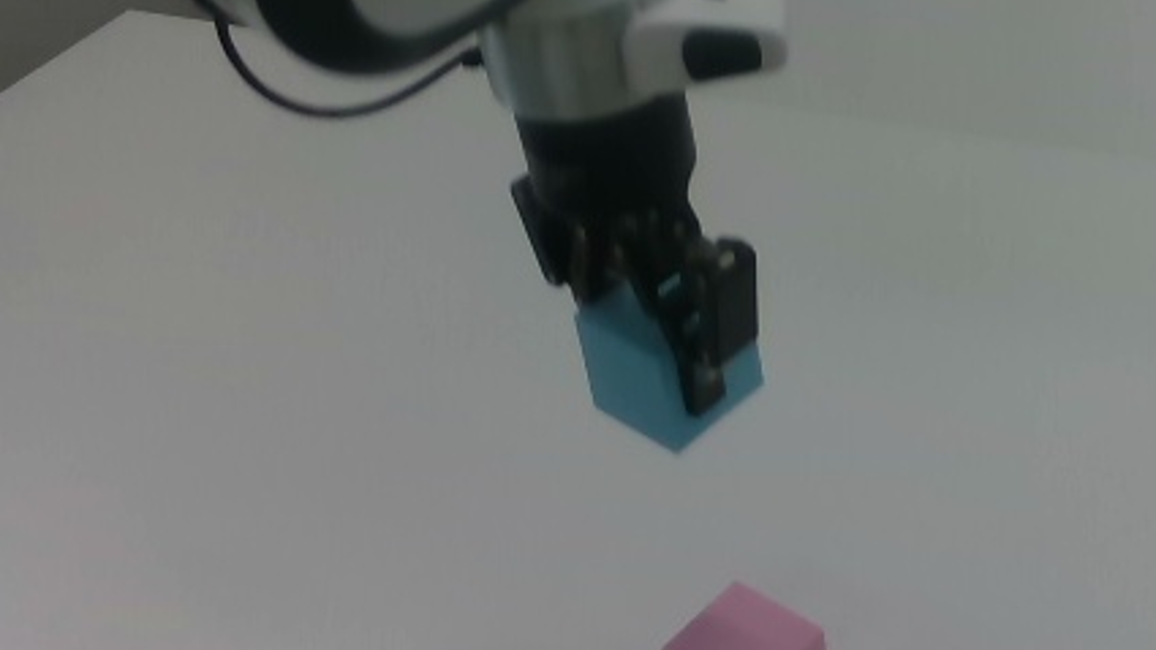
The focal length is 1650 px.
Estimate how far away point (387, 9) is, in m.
0.571
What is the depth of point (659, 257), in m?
0.725
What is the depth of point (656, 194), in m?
0.707
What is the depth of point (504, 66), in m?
0.666
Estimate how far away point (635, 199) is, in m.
0.703
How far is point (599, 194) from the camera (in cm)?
69.8
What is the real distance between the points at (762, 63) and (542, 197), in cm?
11.8
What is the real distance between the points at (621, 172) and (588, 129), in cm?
2.4
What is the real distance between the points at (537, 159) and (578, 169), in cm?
2.1
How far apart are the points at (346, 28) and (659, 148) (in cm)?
16.7
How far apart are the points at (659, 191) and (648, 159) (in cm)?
1.8
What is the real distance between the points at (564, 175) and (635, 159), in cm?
3.1
